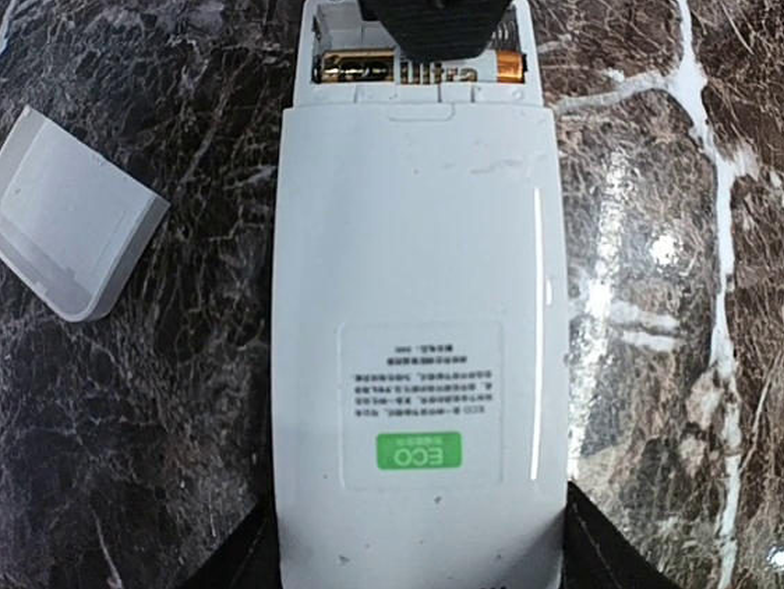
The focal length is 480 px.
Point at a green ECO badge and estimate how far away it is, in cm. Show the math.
Location: (419, 451)
Endpoints: (377, 450), (461, 450)
Apparent size = 461 − 377 = 84 px
Physical size ≈ 1.5 cm
Distance = focal length × physical size ÷ apparent size = 480 × 1.5 ÷ 84 = 8.6 cm
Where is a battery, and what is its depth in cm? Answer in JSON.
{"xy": [359, 64], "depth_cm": 9.3}
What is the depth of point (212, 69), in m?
0.108
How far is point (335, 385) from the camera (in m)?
0.081
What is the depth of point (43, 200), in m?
0.101
